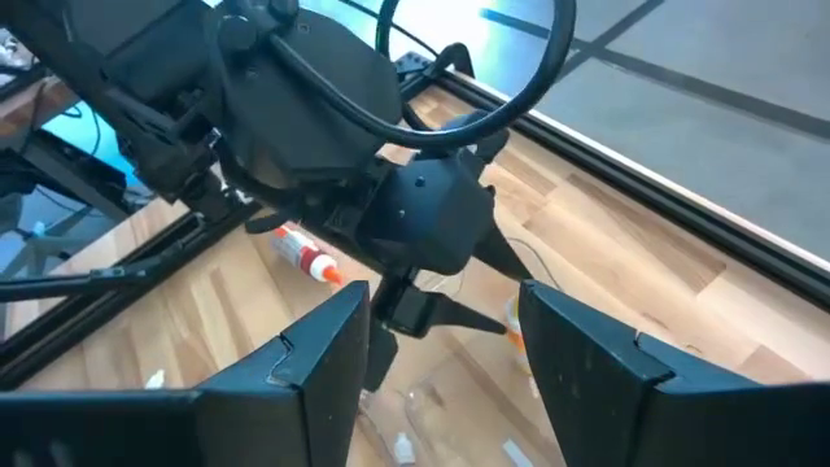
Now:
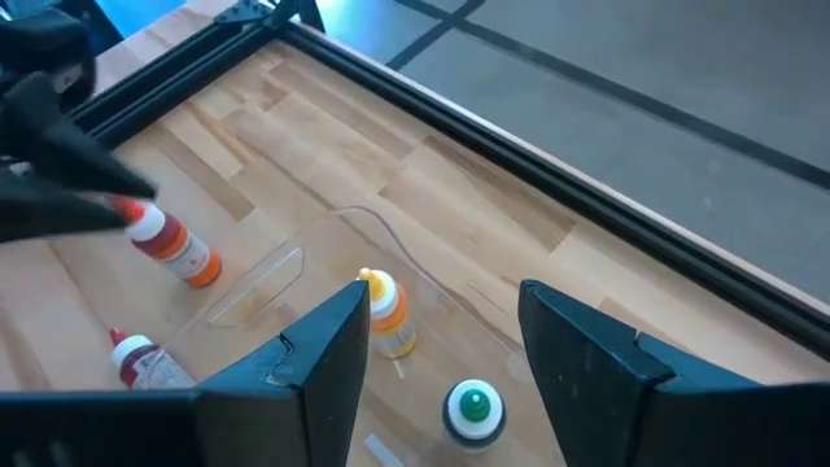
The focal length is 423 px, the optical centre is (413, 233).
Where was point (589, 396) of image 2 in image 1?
on the gripper
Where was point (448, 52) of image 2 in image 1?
[584, 82]
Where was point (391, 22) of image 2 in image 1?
[525, 55]
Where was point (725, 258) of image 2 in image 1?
out of view
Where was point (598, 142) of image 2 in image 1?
[760, 175]
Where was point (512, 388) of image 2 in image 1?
hidden
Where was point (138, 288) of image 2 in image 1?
[319, 291]
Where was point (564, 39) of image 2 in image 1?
[720, 63]
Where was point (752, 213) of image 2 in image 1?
out of view
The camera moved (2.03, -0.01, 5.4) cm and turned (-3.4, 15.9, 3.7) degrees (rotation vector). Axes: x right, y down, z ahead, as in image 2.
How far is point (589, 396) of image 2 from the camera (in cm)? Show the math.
In image 1: it moves with the camera, so can't triangulate
Depth by eye ≈ 7.4 cm
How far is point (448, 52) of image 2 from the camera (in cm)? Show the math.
In image 1: (584, 82)
Lens distortion: small
Corrected for the turn = (584, 82) rotated by (3.4, -15.9, -3.7) degrees = (450, 57)
Disparity in y = 57 − 52 = 5 px, too small to triangulate
Depth by eye ≈ 181.9 cm
